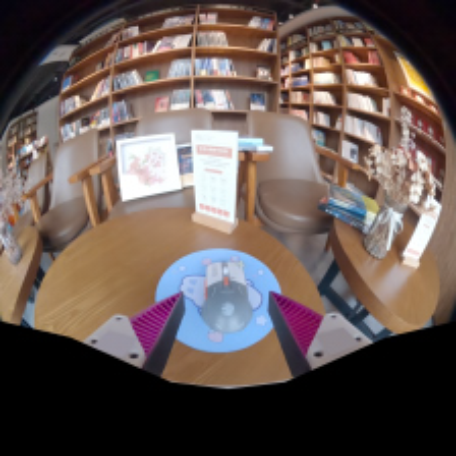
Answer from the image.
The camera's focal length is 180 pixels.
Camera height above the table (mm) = 247
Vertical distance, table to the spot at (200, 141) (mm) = 188
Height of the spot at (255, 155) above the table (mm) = 95
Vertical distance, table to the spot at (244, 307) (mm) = 34
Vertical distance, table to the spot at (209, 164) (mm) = 141
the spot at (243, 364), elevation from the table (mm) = 0
